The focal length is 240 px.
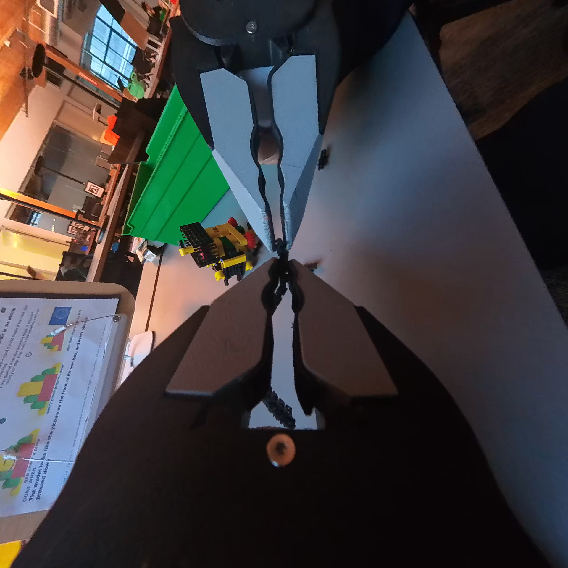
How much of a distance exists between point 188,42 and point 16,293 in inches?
19.45

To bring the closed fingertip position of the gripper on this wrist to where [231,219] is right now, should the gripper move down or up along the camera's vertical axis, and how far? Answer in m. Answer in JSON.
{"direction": "up", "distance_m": 0.061}

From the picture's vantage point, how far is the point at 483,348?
0.112 meters

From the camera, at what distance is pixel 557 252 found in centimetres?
21.5

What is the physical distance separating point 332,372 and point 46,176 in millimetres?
7200

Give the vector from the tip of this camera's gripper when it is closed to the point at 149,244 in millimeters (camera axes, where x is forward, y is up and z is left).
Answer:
(407, 77, 316)

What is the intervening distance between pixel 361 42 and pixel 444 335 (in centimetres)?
25.2

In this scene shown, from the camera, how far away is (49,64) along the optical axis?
394.6 cm

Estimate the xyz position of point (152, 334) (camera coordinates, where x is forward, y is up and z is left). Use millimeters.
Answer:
(469, -100, 259)

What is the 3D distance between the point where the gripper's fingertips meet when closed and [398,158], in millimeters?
114

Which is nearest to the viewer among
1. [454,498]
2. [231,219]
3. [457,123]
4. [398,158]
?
[454,498]

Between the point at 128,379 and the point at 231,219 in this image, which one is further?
the point at 231,219

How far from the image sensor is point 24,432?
12.52 inches

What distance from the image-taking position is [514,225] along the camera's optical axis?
0.116m

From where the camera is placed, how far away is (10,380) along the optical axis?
13.35 inches

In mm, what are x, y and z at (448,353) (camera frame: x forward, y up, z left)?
(121, -36, -84)

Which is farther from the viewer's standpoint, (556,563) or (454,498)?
(556,563)

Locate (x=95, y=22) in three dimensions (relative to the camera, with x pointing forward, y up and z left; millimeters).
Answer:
(4663, 5120, 3696)

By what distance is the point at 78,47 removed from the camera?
4.822 meters

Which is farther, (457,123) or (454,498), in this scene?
(457,123)

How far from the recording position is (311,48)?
0.126 m

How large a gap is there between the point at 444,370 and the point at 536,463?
1.64 inches

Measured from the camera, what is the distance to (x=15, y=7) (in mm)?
4402

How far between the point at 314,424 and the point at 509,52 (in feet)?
4.369

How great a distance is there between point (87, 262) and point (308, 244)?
277.0 cm

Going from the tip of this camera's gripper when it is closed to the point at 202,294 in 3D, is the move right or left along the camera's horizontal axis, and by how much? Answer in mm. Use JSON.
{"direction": "left", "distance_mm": 122}

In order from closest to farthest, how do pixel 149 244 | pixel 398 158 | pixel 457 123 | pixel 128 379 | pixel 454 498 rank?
pixel 454 498 → pixel 128 379 → pixel 457 123 → pixel 398 158 → pixel 149 244
